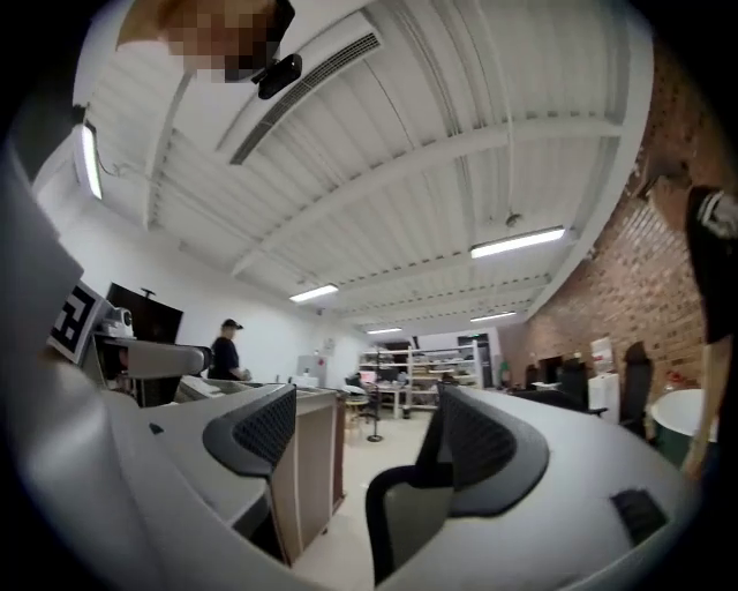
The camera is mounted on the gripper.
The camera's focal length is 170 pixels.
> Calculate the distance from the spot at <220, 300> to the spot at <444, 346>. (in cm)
583 cm.
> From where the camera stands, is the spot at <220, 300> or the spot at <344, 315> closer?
The spot at <220, 300>.
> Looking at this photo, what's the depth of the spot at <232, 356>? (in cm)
162 cm.
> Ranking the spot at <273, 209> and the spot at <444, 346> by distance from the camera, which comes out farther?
The spot at <444, 346>.
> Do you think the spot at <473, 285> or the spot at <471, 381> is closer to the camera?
The spot at <473, 285>.
